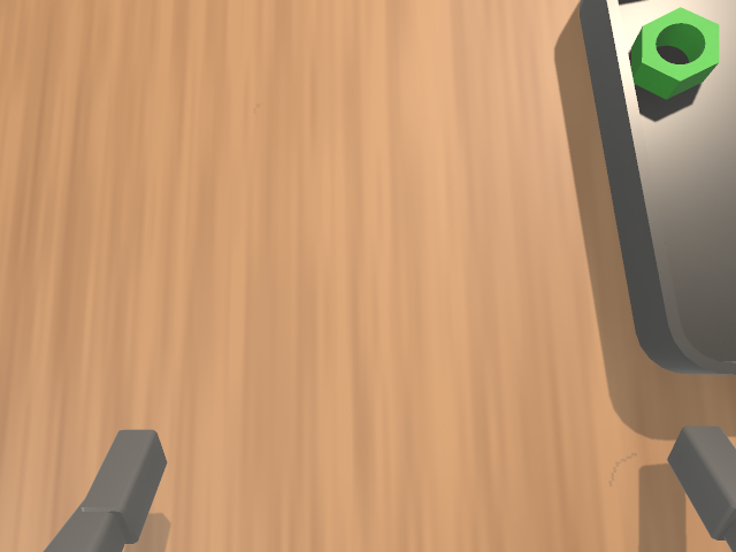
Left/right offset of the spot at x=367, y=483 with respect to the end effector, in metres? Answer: 0.010 m to the left
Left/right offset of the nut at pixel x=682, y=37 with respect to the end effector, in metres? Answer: 0.064 m to the right
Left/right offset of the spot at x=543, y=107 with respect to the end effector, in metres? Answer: 0.035 m to the right
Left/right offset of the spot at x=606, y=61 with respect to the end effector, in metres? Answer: 0.045 m to the right
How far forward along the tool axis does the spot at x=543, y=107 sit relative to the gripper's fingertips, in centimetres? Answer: 6.5 cm
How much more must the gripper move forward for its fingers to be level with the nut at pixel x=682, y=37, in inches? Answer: 2.5 in
